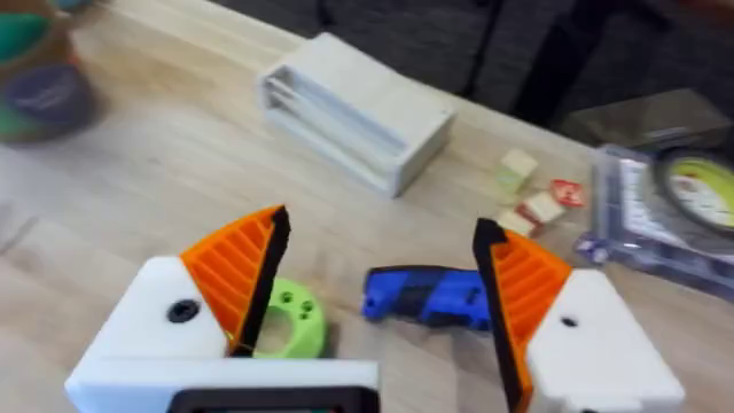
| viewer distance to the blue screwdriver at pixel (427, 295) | 34.1 cm |
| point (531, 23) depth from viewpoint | 225.8 cm |
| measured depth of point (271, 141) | 46.4 cm |
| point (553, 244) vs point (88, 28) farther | point (88, 28) |
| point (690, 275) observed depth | 39.2 cm |
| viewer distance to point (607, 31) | 225.1 cm |
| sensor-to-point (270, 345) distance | 34.2 cm |
